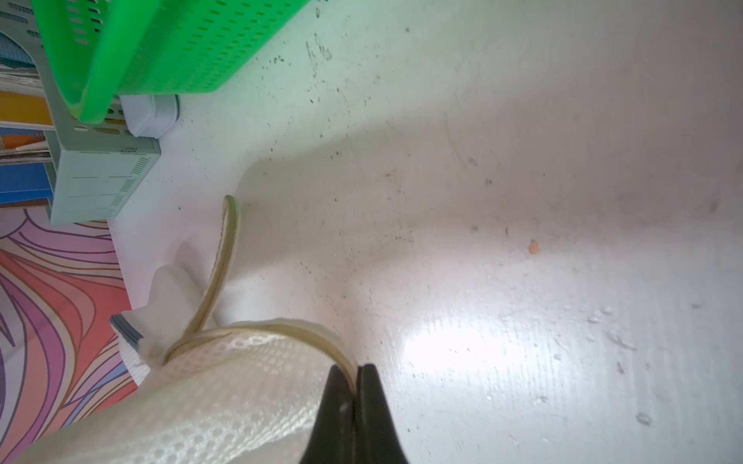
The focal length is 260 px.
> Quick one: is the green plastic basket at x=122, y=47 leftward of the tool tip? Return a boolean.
True
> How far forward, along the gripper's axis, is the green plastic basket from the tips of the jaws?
The green plastic basket: 8.2cm.
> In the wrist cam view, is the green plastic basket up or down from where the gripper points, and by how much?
Around 10.6cm up, I think.
